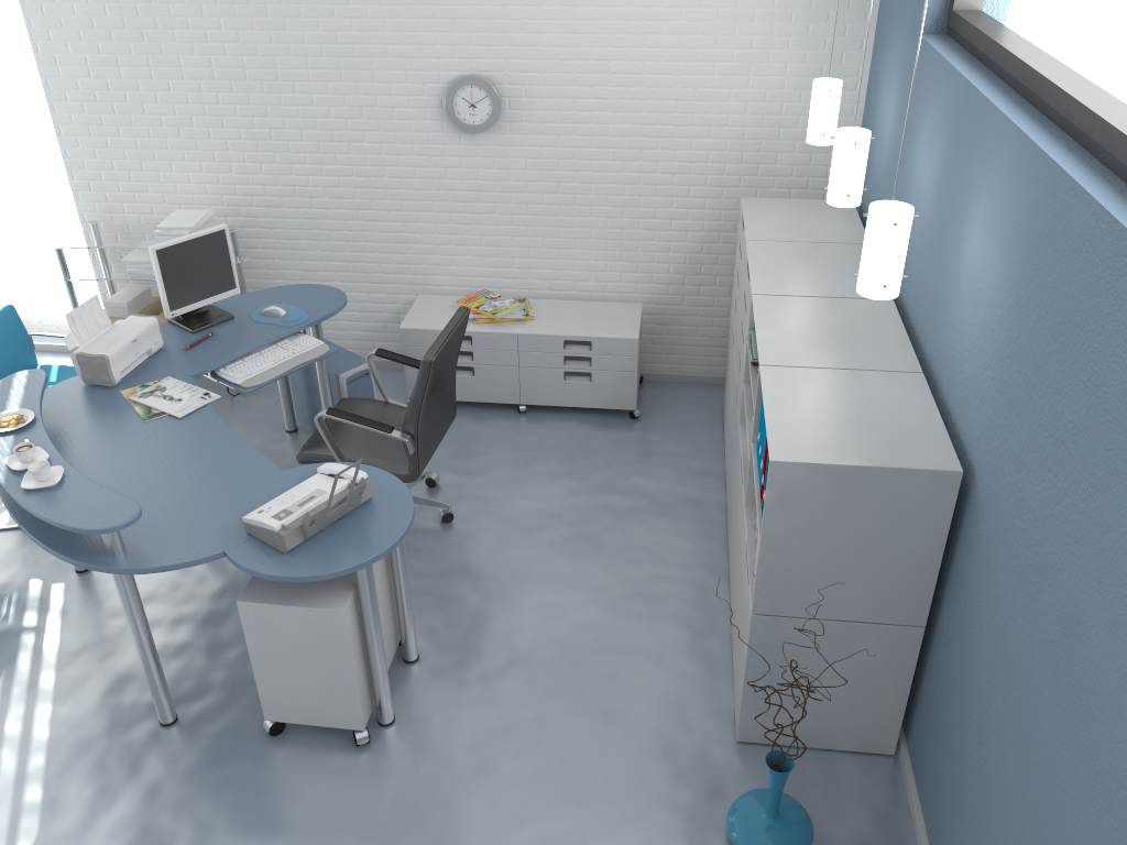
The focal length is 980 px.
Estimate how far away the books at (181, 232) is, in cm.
512.0
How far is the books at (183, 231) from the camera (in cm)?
511.0
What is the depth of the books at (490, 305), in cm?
512.4
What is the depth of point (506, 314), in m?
5.113
